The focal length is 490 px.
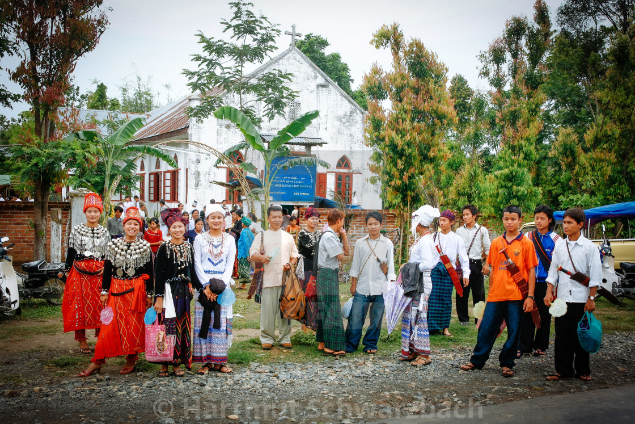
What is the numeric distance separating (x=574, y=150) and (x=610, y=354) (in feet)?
42.4

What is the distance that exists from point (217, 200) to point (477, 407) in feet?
64.3

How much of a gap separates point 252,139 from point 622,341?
870 cm

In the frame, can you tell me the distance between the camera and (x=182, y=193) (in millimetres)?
23828

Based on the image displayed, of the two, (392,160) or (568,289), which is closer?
(568,289)

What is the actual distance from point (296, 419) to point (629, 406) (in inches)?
121

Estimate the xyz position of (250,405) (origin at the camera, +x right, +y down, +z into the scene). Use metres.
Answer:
(-0.62, 1.78, 4.54)

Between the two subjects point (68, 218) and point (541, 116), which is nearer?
point (68, 218)

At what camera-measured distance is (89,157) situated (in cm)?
1090

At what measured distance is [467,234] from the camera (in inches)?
332

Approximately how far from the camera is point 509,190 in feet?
47.6

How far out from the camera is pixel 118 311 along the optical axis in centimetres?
525

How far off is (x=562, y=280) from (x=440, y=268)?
7.40ft

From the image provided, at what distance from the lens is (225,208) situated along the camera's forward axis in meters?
16.1

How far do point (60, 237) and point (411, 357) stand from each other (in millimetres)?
10573

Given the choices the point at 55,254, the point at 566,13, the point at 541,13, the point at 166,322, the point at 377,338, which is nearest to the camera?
the point at 166,322

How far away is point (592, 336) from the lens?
5129 millimetres

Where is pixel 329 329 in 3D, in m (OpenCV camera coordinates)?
(0.15, 1.51, 6.35)

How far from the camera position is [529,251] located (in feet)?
18.3

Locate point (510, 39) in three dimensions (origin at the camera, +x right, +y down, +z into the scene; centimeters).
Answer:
(630, -562, 1608)

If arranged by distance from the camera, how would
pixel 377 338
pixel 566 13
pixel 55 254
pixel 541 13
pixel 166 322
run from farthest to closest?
1. pixel 566 13
2. pixel 541 13
3. pixel 55 254
4. pixel 377 338
5. pixel 166 322

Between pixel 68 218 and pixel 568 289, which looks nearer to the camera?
pixel 568 289

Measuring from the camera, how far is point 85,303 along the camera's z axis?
609 centimetres
